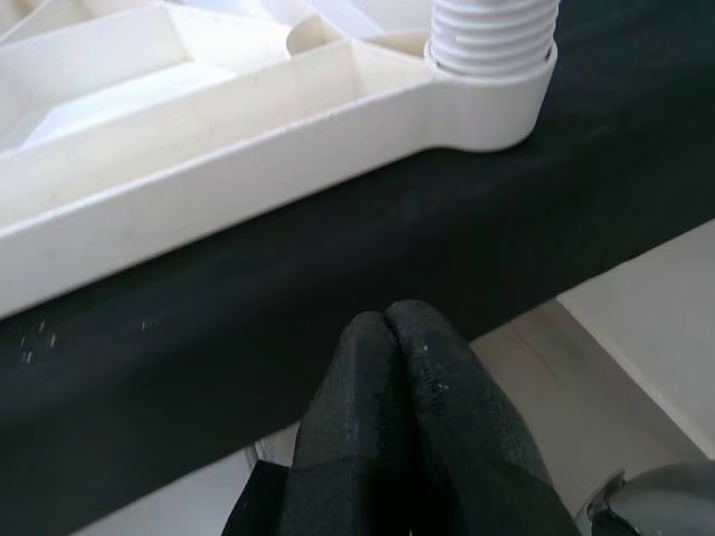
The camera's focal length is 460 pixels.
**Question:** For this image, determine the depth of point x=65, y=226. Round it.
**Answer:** 0.15 metres.

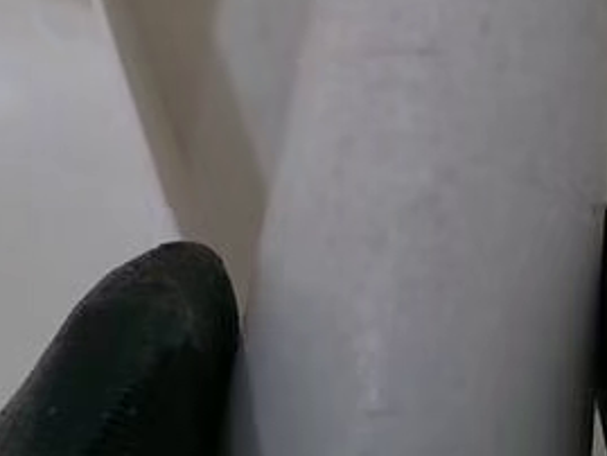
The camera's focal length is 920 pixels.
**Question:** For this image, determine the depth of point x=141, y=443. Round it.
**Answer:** 0.07 metres.

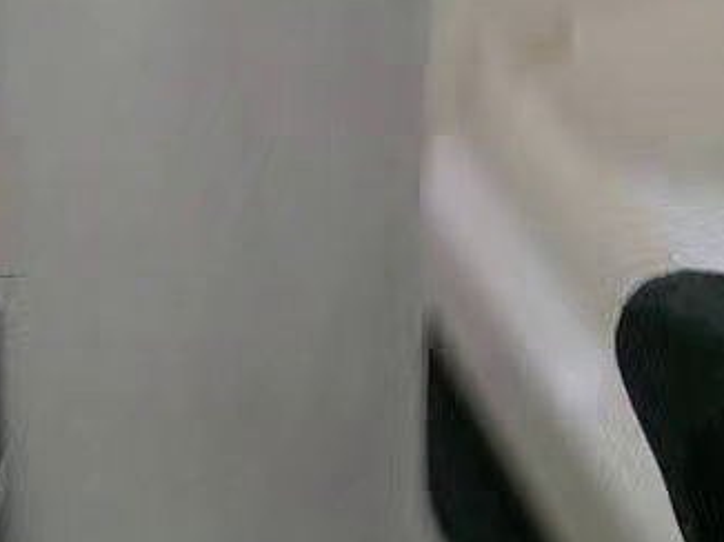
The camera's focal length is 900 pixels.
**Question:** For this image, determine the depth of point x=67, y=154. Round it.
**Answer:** 0.06 metres.

